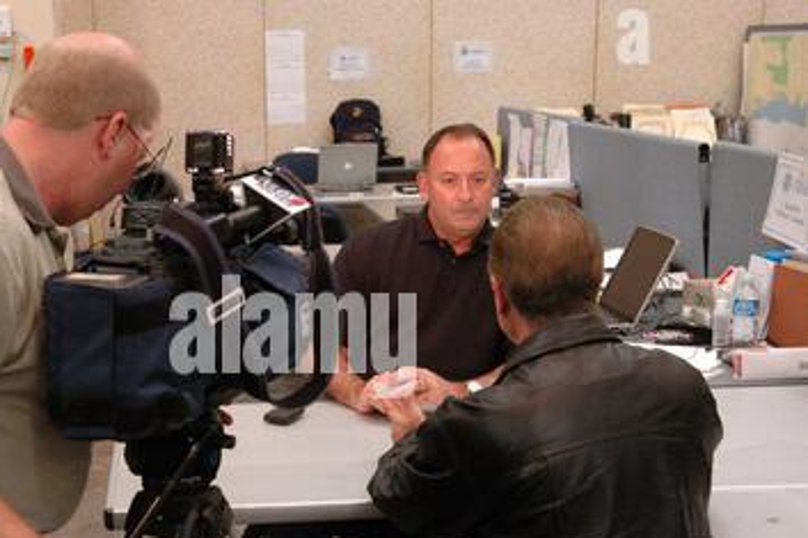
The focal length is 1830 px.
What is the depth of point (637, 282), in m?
4.48
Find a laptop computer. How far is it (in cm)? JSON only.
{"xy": [635, 278], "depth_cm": 450.4}
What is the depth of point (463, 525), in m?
3.07
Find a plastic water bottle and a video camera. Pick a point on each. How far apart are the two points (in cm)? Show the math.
Plastic water bottle: at (745, 312), depth ≈ 414.0 cm
Video camera: at (193, 307), depth ≈ 265.4 cm
Gap in the image plane ≈ 117.1 cm
Depth gap = 414.0 - 265.4 = 148.6 cm
Straight-line distance = √(gap in the image plane² + depth gap²) = √(117.1² + 148.6²) = 189.2 cm
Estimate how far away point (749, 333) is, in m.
4.16
